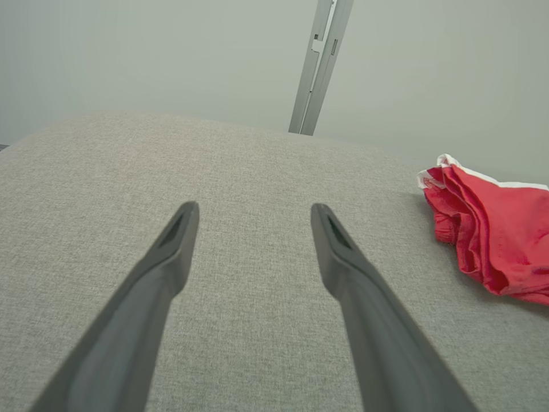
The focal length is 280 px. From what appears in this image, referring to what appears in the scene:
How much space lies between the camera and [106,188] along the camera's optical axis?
10.40 inches

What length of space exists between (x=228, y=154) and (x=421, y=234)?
23.9 centimetres

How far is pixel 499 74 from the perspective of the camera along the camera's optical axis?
0.73 m

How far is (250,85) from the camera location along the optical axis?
727mm

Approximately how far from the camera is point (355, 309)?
0.239 feet

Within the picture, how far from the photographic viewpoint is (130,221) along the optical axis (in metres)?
0.24

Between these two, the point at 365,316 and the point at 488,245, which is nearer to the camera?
the point at 365,316

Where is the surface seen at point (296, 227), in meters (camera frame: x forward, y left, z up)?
(0.271, -0.021, -0.020)

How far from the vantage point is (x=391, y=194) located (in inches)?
13.89

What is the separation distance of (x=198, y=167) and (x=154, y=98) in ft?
1.80

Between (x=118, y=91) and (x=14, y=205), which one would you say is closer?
(x=14, y=205)

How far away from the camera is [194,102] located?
29.46 inches

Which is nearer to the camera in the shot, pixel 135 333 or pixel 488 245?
pixel 135 333

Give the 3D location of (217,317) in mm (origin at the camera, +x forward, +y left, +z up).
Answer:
(190, 39, -76)

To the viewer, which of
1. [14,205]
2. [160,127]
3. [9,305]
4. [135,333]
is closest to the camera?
[135,333]

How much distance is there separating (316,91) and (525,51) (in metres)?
0.51

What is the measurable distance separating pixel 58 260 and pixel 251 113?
65.9 centimetres

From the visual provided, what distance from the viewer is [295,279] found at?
0.742 ft

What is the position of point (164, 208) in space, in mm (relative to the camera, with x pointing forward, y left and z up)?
(256, 103, -2)

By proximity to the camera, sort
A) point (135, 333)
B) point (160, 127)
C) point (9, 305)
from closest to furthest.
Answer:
point (135, 333)
point (9, 305)
point (160, 127)

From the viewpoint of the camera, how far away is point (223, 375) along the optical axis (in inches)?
6.59

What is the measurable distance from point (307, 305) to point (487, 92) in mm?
845

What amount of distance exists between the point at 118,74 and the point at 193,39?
0.763 ft
